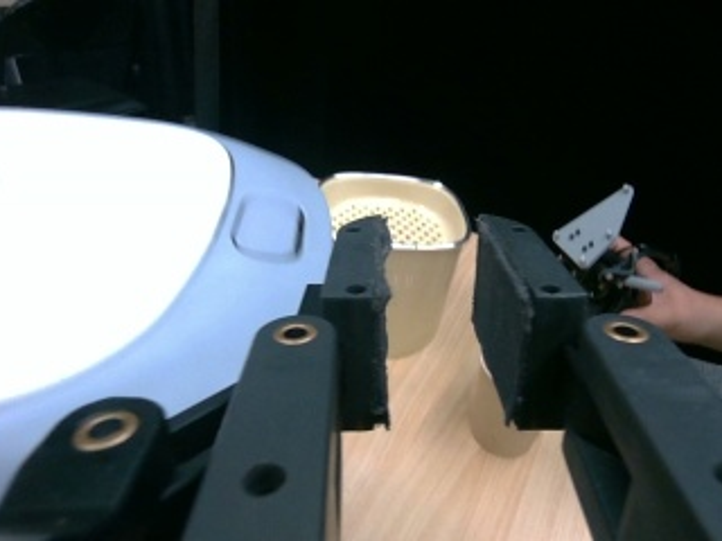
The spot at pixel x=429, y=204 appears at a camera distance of 493 millimetres.
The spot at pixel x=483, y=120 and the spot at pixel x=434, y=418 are 774 millimetres apart.
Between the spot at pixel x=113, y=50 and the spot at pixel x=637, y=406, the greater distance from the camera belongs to the spot at pixel x=113, y=50.
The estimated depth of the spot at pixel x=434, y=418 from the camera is 417 millimetres.
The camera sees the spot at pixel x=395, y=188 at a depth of 509 millimetres.
